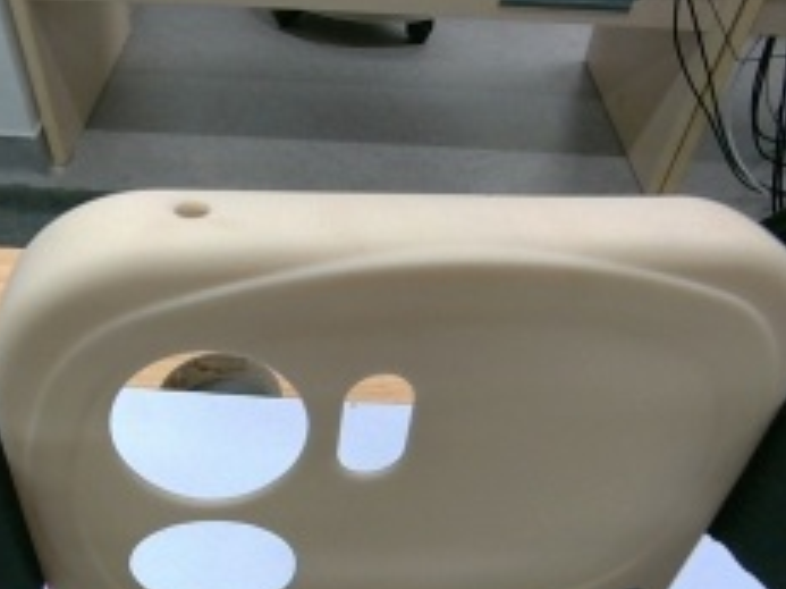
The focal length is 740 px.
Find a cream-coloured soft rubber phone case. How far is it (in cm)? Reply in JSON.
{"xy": [590, 325], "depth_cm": 6.7}
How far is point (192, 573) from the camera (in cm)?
22.3
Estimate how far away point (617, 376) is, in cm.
7.0
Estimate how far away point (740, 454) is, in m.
0.078
